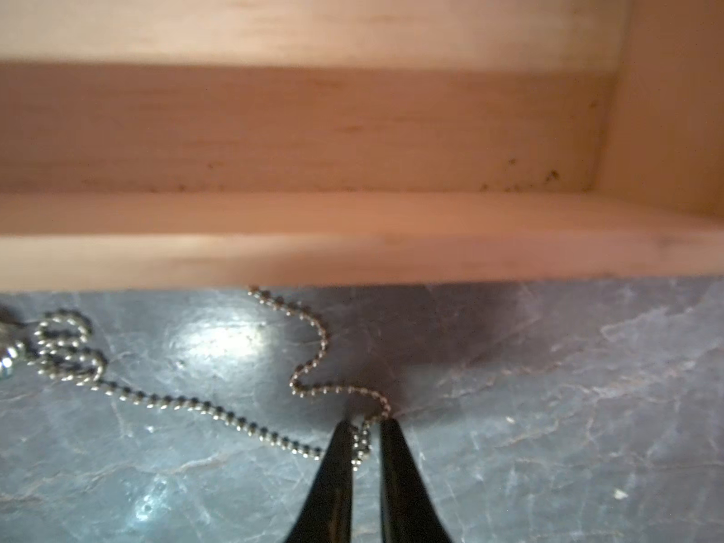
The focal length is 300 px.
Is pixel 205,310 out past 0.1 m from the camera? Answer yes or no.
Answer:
no
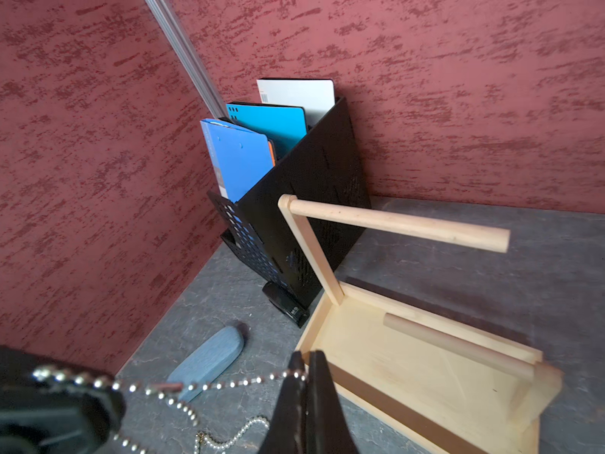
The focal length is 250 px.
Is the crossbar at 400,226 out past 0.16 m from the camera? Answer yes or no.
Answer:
yes
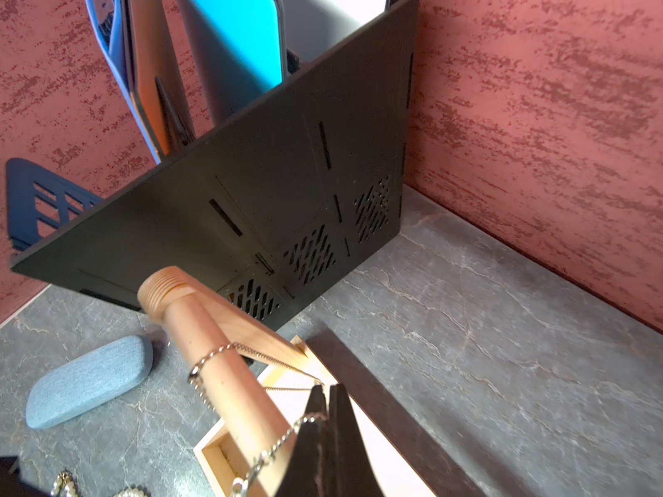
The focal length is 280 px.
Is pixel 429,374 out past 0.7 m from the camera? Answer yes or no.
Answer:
no
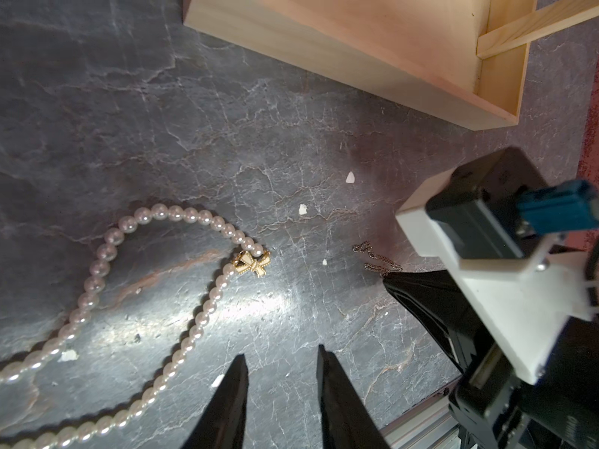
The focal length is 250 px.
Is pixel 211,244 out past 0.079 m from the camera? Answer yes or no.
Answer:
yes
